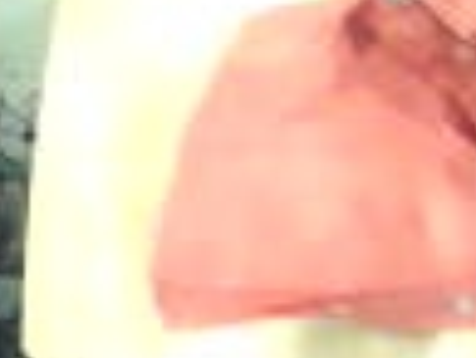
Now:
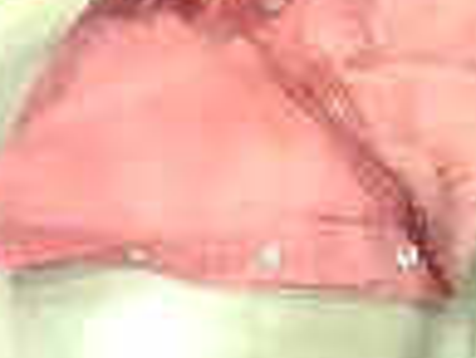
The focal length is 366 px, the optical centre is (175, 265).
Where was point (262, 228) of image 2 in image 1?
[455, 280]
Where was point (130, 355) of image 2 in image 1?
out of view
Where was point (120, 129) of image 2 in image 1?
[302, 180]
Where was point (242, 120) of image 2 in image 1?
[427, 169]
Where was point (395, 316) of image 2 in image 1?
out of view
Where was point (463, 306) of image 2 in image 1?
out of view
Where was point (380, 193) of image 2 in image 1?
out of view
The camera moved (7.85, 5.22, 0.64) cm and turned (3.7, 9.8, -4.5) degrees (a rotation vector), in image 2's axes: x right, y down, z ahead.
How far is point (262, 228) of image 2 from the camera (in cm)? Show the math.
In image 1: (455, 280)
Lens distortion: too large to triangulate
Depth by eye ~ 19.3 cm
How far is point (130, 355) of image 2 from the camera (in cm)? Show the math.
In image 1: out of view, so can't triangulate
Depth by eye ~ 22.3 cm
